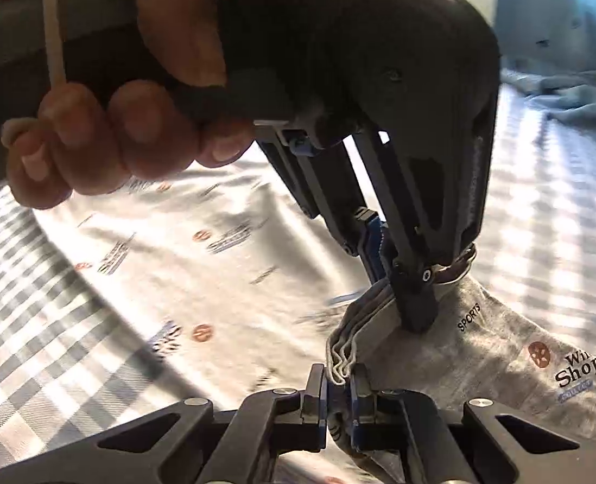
farther item, point <374, 64> vs point <399, 290> = Point <399, 290>.
point <207, 93> distance from viewpoint = 0.098 meters.
camera-to-point <292, 408> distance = 0.095 meters.
